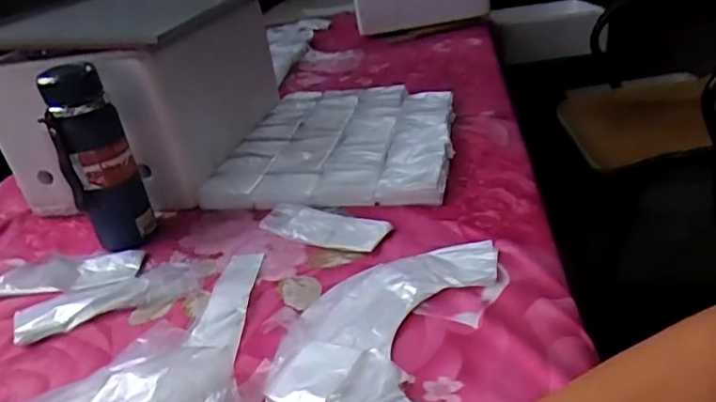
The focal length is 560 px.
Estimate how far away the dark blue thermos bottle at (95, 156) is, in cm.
69.0
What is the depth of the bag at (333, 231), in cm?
69.5
